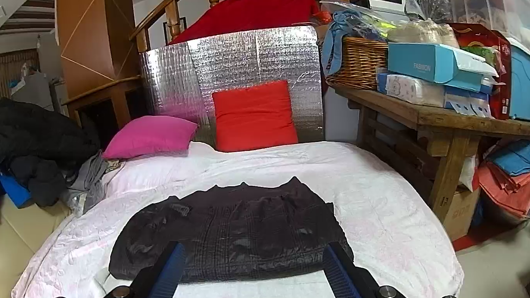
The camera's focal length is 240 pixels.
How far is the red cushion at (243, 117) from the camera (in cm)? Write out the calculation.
Real size ≈ 39.6 cm
Endpoints: (216, 122), (291, 111)
Size in the image = √((291 − 216)² + (122 − 111)²) = 76 px
Distance from the camera = focal length × real size / size in the image = 240 × 39.6 / 76 = 125.1 cm
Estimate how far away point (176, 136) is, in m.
0.963
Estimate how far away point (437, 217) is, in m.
0.689
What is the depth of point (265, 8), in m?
1.053
